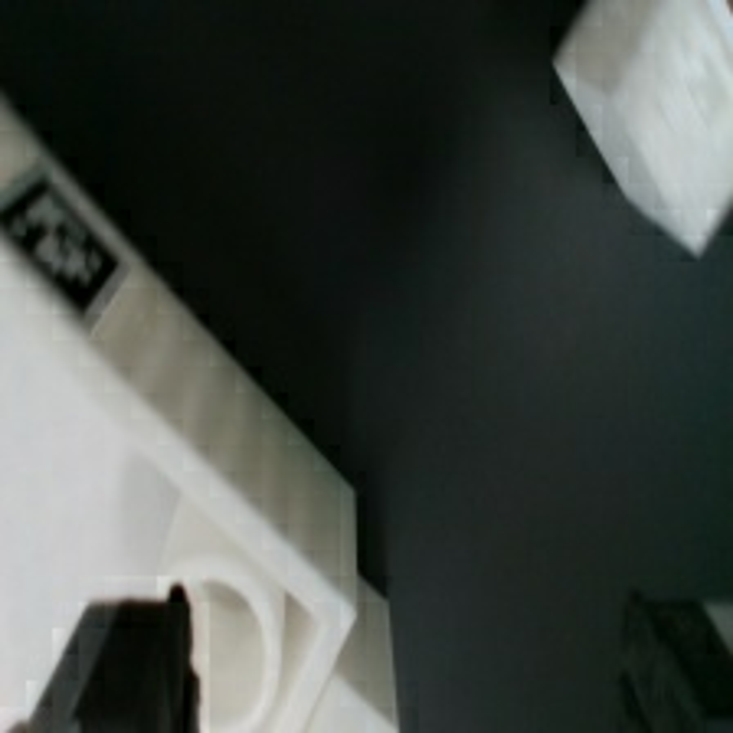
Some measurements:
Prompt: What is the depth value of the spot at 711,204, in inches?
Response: 4.2 inches.

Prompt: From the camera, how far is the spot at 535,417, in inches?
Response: 6.0 inches.

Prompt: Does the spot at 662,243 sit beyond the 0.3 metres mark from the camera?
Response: No.

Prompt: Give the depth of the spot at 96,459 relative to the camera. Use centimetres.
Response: 14.3 centimetres.

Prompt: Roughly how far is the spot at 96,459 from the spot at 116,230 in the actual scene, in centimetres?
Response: 3.7 centimetres.

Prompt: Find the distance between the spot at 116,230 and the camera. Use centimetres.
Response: 13.2 centimetres.

